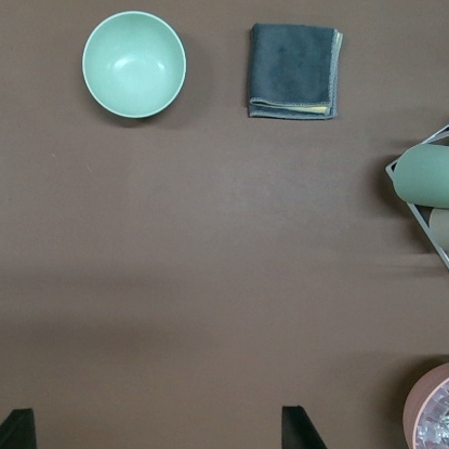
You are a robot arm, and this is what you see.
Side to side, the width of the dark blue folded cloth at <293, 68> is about 12 centimeters.
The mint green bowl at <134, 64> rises 4 centimeters from the tabletop.
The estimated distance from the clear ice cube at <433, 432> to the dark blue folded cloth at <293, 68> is 54 centimeters.
